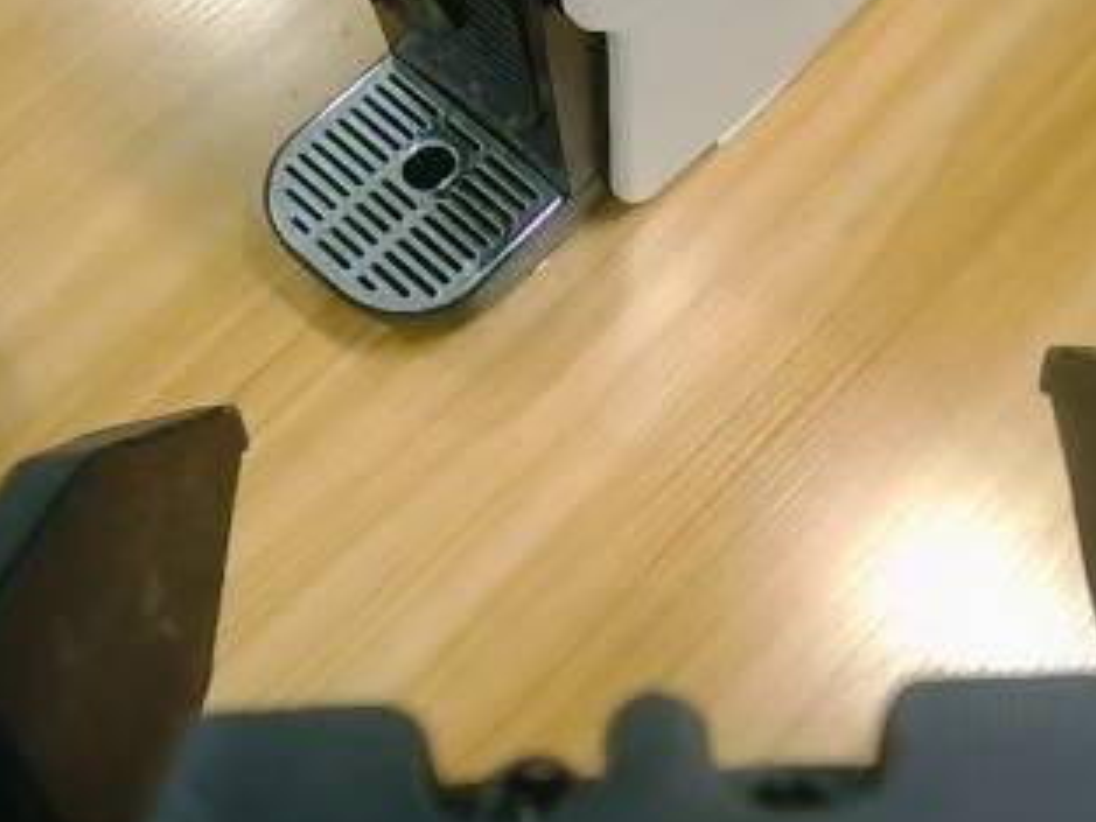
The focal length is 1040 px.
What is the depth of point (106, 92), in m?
0.375
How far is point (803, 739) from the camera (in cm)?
32.0
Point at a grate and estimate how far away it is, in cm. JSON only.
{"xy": [390, 194], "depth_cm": 33.9}
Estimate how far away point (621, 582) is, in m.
0.332
